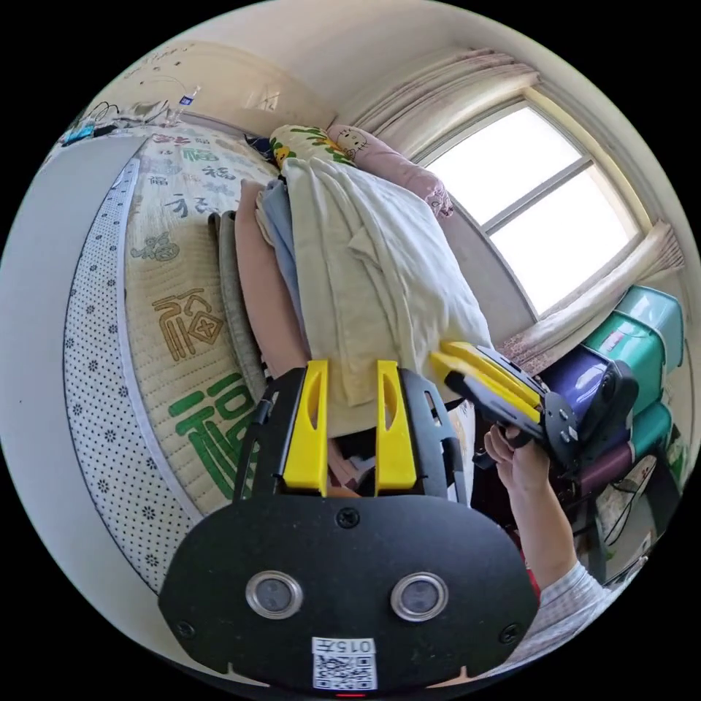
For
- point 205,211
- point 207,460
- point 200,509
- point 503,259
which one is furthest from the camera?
point 503,259

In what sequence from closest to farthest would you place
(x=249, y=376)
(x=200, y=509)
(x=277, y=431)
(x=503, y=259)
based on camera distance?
1. (x=277, y=431)
2. (x=200, y=509)
3. (x=249, y=376)
4. (x=503, y=259)

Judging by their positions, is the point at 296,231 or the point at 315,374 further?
the point at 296,231

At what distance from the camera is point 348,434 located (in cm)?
17.0

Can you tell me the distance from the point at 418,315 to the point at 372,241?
8.4cm

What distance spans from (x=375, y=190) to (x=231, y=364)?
0.272m

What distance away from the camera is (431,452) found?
0.068m

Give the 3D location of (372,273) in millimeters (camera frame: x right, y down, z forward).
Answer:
(17, -75, 174)

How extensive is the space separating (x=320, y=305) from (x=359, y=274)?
0.145ft

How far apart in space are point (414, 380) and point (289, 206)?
21.9cm

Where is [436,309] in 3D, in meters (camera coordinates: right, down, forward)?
(0.079, -0.046, 0.185)

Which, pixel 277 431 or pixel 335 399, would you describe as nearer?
pixel 277 431

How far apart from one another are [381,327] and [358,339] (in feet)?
0.072

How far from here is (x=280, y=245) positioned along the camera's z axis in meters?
0.190

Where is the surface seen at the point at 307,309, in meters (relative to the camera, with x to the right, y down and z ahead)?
(-0.040, -0.041, 0.171)

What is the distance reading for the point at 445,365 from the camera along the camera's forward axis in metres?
0.169

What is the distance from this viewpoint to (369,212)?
0.590 ft

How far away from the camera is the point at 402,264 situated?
17.8 cm

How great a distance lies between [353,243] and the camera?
0.174 m

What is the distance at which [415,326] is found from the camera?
172 millimetres

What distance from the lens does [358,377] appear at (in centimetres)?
16.4

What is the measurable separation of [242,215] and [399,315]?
0.754ft

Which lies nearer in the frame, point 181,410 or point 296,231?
point 181,410
